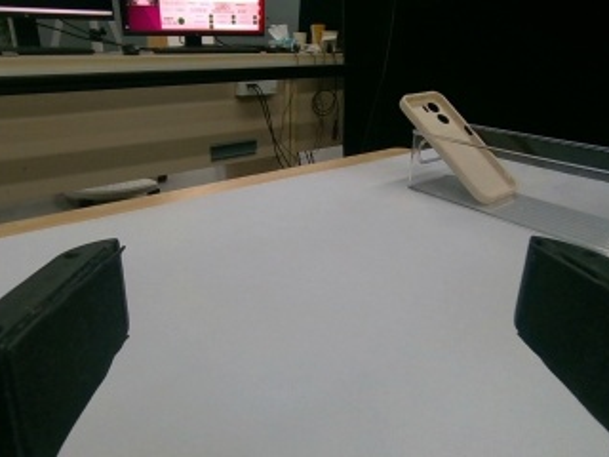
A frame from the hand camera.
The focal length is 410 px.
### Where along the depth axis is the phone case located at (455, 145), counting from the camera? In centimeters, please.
around 50.8 centimeters

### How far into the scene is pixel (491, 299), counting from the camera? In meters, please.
around 0.310 meters

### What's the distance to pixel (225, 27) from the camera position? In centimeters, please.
around 176.5 centimeters

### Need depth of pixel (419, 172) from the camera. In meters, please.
around 0.531 meters

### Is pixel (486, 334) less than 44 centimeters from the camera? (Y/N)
Y

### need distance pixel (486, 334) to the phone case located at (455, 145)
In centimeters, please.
around 29.6 centimeters

